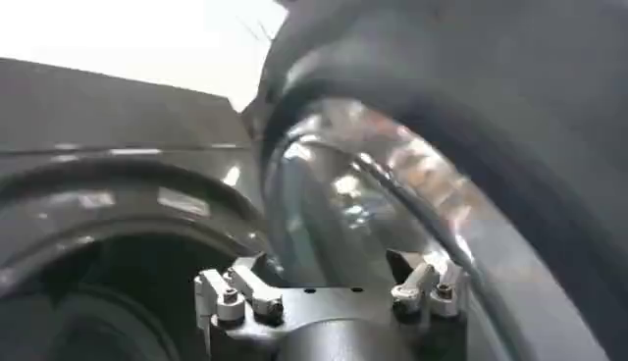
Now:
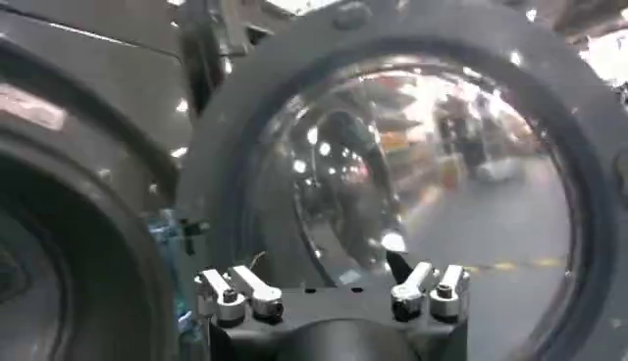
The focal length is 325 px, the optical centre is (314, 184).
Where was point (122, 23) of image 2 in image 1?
[219, 138]
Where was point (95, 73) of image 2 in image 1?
[216, 174]
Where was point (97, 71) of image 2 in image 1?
[217, 173]
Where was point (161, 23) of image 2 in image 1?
[237, 130]
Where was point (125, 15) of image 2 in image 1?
[219, 132]
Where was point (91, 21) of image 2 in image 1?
[205, 142]
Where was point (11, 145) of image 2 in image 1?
[194, 230]
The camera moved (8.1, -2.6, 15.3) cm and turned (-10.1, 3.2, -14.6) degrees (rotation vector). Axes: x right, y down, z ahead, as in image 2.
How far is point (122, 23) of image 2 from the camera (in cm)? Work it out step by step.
In image 1: (219, 138)
Lens distortion: small
Corrected for the turn = (219, 138) rotated by (10.1, -3.2, 14.6) degrees = (217, 50)
Parallax in x = 217 - 122 = 95 px
Pixels from centre = 217 - 314 = -97 px
Depth = (focal length × move right - pixels from centre × move ahead) / parallax = (325 × 8.1 - (-97) × 15.3) / 95 = (2632.5 - (-1484.1)) / 95 = 4116.6 / 95 = 43.3 cm
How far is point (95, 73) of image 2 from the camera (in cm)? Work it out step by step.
In image 1: (216, 174)
Lens distortion: small
Corrected for the turn = (216, 174) rotated by (10.1, -3.2, 14.6) degrees = (206, 87)
Parallax in x = 206 - 95 = 111 px
Pixels from centre = 206 - 314 = -108 px
Depth = (focal length × move right - pixels from centre × move ahead) / parallax = (325 × 8.1 - (-108) × 15.3) / 111 = (2632.5 - (-1652.4)) / 111 = 4284.9 / 111 = 38.6 cm
